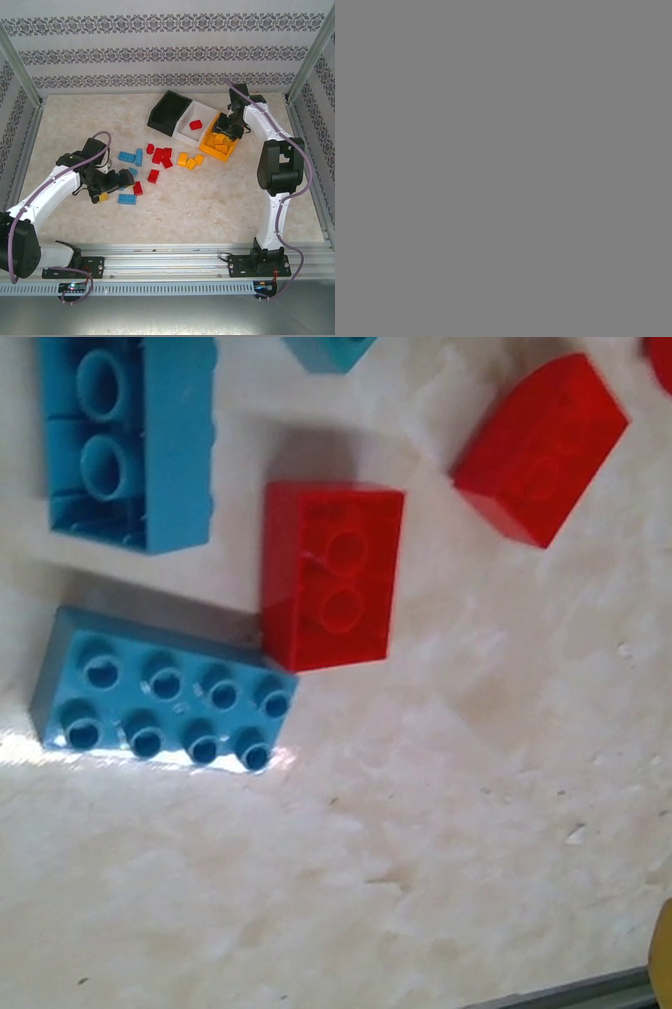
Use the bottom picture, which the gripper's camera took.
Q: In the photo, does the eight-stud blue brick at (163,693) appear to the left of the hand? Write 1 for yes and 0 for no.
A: 1
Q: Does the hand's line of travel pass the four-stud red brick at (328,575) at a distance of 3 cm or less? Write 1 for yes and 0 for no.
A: 1
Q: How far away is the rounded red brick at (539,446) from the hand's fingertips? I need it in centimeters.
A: Approximately 15.6 cm.
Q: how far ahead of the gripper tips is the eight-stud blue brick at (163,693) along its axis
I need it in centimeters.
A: Approximately 7.9 cm.
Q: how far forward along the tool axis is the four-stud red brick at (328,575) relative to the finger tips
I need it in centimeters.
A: Approximately 10.3 cm.
